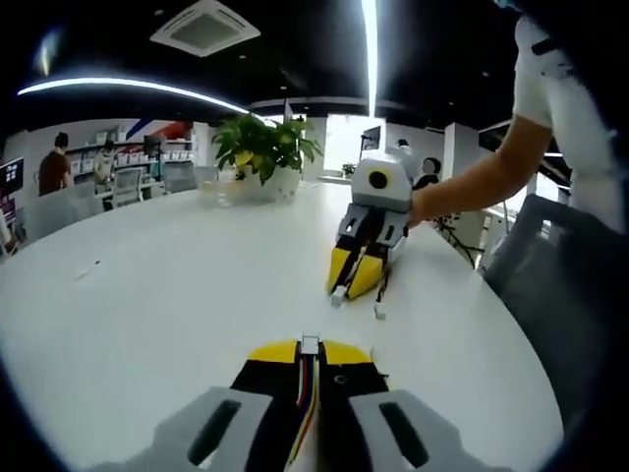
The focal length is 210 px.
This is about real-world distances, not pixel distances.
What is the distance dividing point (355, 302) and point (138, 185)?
2882mm

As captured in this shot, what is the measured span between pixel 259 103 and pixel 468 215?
5.764 meters

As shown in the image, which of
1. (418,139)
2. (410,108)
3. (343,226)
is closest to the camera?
(343,226)

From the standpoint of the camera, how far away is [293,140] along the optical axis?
607mm

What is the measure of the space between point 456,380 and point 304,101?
5.995m

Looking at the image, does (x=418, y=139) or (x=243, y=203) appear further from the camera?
(x=418, y=139)

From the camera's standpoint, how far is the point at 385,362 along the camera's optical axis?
125 millimetres

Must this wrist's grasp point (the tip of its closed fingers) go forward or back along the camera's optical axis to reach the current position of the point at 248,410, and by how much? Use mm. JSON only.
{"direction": "back", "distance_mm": 79}

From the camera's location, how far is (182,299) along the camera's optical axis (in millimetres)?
171

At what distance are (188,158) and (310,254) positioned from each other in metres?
6.262

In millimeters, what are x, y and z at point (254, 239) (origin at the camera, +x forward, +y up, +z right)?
(344, 9, -99)

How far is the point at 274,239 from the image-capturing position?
352mm

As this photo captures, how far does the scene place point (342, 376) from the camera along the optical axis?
0.068 meters

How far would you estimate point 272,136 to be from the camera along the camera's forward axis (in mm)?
587

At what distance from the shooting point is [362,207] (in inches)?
10.43

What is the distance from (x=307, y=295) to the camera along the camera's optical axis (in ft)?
0.668

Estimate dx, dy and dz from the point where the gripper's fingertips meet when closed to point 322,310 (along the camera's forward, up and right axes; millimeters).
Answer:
(59, -9, 12)

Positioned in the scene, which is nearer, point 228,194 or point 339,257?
point 339,257

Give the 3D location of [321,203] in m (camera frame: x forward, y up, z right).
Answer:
(0.734, 0.149, 0.035)

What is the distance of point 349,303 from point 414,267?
14.3 cm

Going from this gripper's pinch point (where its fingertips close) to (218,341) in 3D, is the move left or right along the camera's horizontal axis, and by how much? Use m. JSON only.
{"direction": "left", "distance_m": 0.068}

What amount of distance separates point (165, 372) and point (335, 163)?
224.37 inches

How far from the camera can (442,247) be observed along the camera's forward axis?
381 mm

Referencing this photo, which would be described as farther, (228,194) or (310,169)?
(310,169)

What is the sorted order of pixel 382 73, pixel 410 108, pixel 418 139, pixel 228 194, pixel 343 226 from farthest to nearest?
pixel 418 139, pixel 410 108, pixel 382 73, pixel 228 194, pixel 343 226

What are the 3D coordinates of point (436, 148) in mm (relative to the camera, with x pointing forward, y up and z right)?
(4601, 2684, 3497)

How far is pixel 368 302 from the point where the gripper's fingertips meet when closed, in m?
0.094
